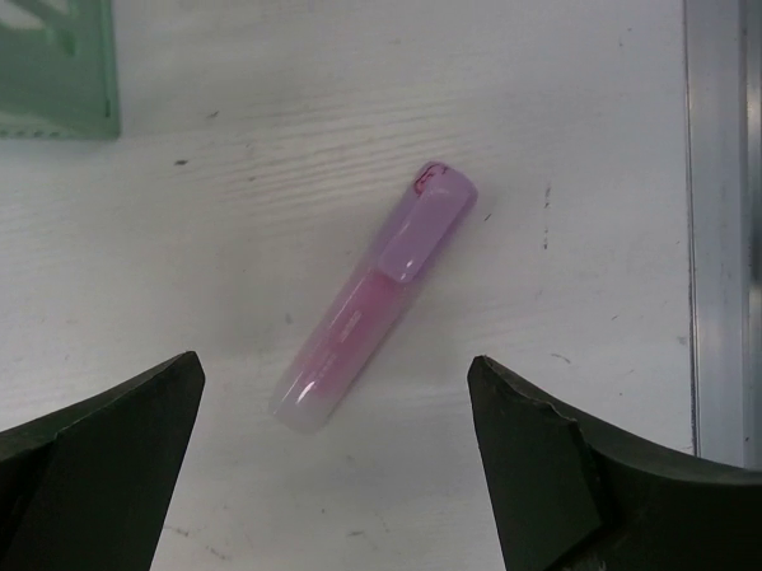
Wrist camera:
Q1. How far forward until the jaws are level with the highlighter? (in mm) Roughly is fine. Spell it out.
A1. forty-three millimetres

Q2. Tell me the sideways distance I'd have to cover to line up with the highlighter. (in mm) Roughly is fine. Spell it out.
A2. right thirteen millimetres

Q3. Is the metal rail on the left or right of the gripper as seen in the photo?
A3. right

